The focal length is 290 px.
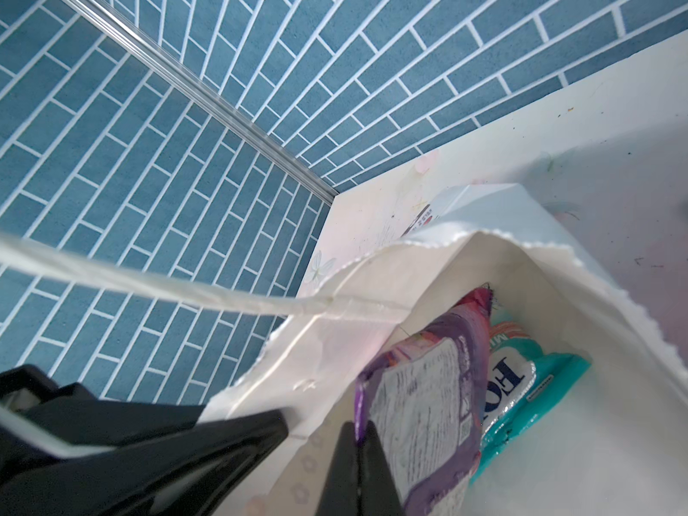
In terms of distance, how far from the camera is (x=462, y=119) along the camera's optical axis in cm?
49.1

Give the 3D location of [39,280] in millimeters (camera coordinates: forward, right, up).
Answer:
(494, -495, -35)

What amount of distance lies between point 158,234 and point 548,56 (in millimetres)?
695

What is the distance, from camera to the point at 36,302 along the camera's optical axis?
0.490 metres

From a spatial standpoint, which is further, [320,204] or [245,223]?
[320,204]

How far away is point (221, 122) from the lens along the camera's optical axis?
0.691 metres

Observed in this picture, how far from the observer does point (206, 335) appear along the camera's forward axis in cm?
62.5

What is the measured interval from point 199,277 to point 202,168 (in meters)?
0.223

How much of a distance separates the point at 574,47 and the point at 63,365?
2.837 feet

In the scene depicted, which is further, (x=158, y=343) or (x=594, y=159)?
(x=158, y=343)

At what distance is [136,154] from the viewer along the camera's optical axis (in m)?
0.589

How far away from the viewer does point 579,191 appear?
292mm

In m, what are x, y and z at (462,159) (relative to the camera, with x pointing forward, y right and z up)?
(0.457, 0.187, 0.144)

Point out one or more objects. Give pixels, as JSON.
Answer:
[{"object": "white paper bag", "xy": [404, 268]}]

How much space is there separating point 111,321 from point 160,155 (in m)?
0.316

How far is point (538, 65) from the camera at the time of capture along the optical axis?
0.382 metres

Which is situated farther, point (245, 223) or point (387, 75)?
point (245, 223)

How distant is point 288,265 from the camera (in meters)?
0.751
